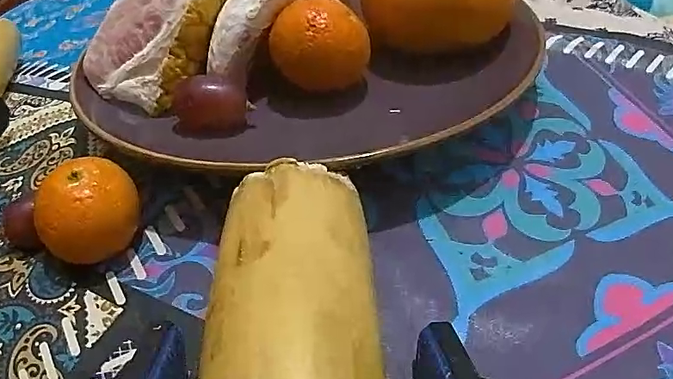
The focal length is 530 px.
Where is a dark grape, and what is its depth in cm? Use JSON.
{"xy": [210, 102], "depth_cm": 17.6}
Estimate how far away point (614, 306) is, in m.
0.125
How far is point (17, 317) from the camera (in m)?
0.145
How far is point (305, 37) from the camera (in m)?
0.177
